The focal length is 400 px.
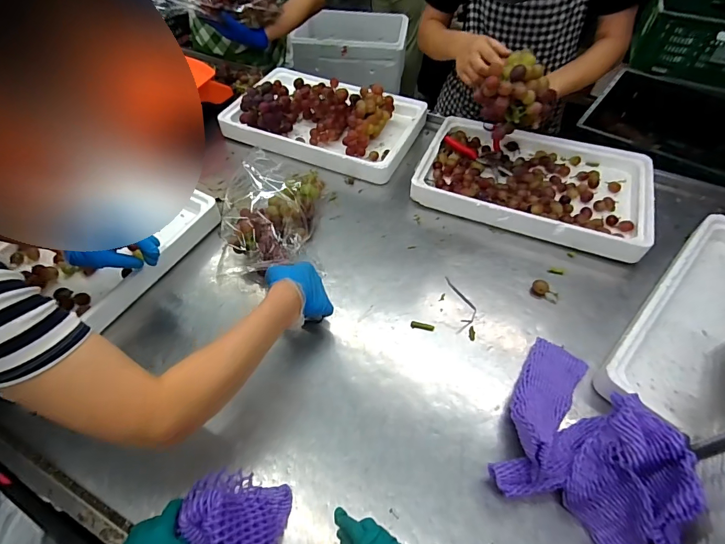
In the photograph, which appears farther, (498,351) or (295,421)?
(498,351)

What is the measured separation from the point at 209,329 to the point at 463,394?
1.429ft

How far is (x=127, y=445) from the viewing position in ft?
1.377

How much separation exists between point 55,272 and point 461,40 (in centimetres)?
94.9

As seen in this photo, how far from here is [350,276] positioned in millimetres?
777

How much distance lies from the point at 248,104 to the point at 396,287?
633 millimetres

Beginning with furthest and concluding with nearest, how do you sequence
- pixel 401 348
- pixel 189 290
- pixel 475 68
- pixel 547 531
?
pixel 475 68
pixel 189 290
pixel 401 348
pixel 547 531

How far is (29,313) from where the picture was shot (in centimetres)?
38.2

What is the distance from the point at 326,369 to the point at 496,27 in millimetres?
870

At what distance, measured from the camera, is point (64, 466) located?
22.22 inches

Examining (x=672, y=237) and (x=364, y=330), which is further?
(x=672, y=237)

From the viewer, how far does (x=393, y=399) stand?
618 millimetres

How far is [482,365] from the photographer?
66.7 cm

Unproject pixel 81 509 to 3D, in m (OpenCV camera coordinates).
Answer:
(-0.364, 0.308, 0.504)

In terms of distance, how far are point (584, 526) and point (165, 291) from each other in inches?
29.93

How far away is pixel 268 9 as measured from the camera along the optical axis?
3.855 feet

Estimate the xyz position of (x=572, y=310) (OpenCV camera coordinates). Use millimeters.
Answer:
(388, 72, 741)

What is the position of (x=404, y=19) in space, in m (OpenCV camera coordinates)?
(0.231, -1.413, 2.244)

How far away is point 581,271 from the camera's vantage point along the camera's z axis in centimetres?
79.2

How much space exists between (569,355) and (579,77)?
660mm

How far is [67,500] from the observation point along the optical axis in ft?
1.665

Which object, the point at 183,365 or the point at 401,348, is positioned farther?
the point at 401,348

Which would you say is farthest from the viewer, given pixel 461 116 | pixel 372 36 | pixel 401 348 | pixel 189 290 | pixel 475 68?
pixel 372 36
